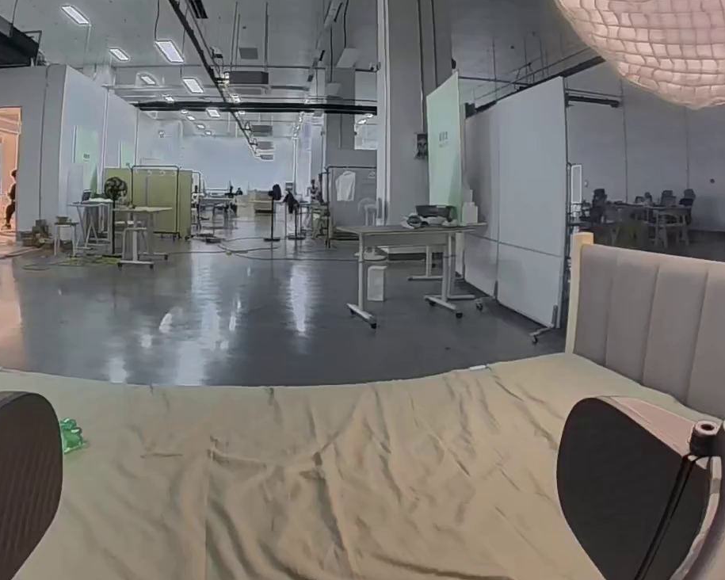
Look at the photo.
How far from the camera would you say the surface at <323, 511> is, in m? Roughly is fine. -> 0.7
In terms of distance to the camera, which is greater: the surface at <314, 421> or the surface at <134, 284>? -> surface at <134, 284>
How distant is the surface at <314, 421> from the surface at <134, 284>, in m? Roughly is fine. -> 4.1
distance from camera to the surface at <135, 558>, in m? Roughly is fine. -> 0.5
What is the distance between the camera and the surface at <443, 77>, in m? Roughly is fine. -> 6.2
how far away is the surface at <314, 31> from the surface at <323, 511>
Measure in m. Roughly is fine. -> 8.4
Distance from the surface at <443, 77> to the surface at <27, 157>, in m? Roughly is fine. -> 6.7
